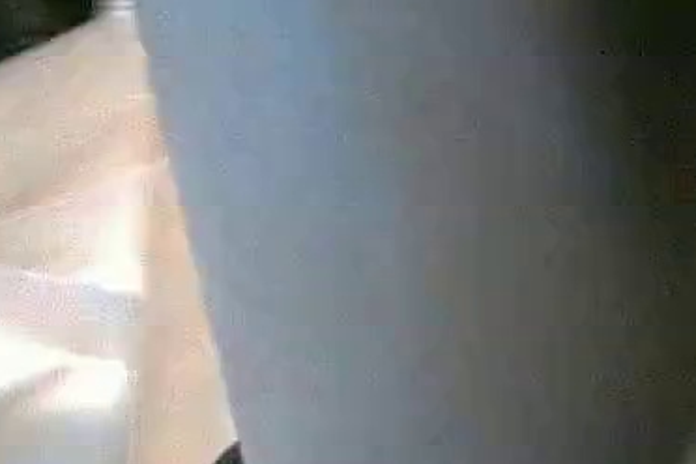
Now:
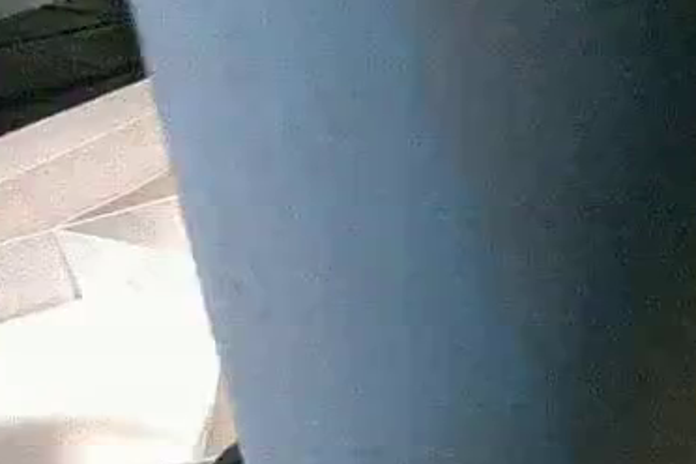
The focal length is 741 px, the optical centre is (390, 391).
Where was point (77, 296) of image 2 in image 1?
out of view
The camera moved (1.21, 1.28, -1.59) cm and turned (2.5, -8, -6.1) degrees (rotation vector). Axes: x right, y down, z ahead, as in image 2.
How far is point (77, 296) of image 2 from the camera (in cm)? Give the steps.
Same point in image 1: out of view, so can't triangulate
Depth ~ 30.3 cm
